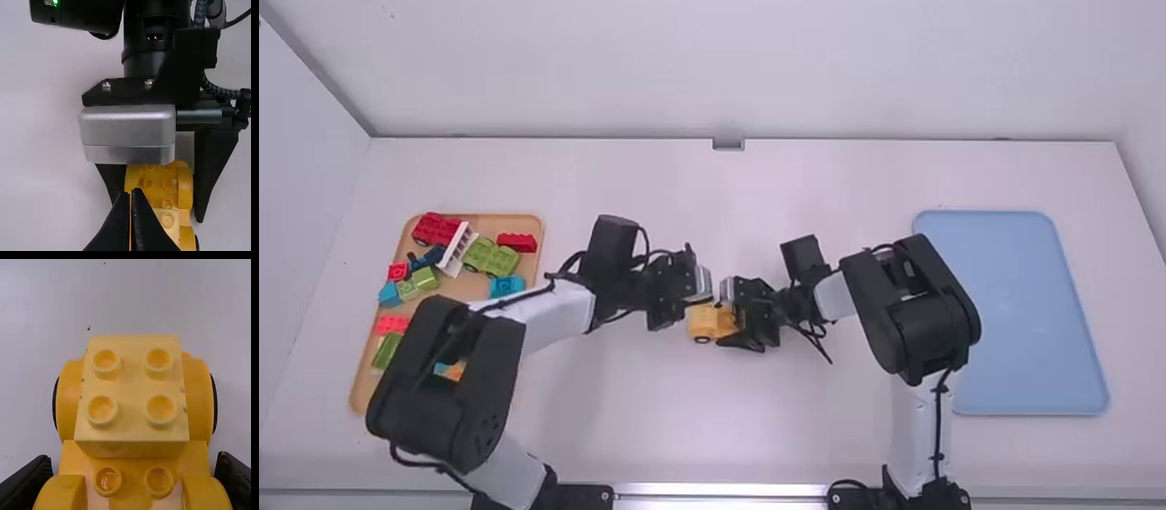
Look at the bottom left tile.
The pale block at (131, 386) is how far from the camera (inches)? about 3.0 in
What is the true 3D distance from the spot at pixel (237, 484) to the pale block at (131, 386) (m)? about 0.044 m
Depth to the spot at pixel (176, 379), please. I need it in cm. about 7.5 cm
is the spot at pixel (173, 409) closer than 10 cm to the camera yes
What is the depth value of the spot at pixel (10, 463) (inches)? about 4.3 in
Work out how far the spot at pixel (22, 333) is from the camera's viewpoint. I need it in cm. about 15.1 cm
